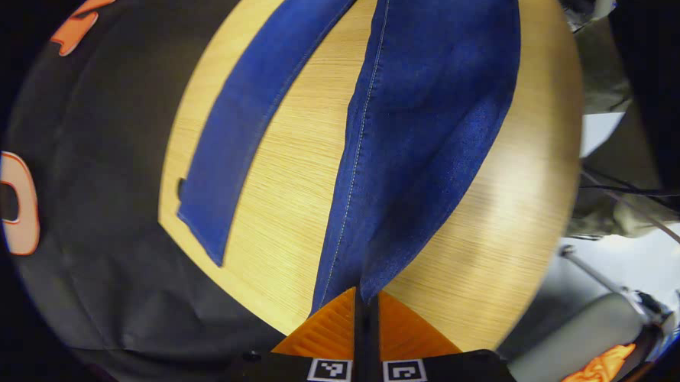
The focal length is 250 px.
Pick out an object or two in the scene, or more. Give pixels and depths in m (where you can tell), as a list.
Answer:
- orange cloth [594,370]
- wooden table [304,163]: 0.300 m

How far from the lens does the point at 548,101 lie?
15.6cm

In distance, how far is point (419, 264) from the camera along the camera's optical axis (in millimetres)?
225

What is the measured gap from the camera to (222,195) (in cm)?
38.9

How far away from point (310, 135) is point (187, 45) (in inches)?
30.98

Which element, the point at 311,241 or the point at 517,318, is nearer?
the point at 517,318

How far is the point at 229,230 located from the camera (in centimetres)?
38.0

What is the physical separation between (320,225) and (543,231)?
24.2cm

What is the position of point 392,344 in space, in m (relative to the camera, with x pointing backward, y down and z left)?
(-0.082, 0.074, -0.020)

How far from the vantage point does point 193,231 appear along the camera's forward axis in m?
0.452

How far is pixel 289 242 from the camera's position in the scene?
0.311m

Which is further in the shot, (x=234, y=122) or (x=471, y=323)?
(x=234, y=122)

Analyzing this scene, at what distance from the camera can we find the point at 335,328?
0.323 ft

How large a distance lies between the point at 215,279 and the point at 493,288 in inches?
18.58

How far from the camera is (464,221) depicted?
0.206 metres

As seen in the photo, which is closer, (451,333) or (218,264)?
(451,333)

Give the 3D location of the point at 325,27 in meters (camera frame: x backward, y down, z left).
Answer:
(-0.294, -0.281, 0.029)

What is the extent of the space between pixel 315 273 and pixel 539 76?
1.197 ft
